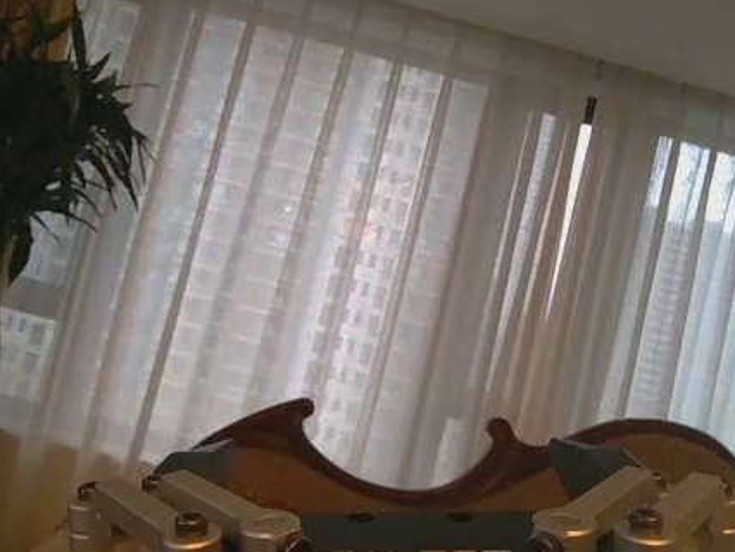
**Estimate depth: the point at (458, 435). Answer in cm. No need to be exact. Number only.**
250

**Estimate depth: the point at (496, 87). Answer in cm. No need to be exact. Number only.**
264

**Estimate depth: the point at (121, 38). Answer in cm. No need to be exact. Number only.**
254

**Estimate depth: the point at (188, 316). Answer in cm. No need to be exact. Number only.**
246

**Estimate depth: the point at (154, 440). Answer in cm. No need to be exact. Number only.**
240

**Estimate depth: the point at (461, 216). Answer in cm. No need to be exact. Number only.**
258

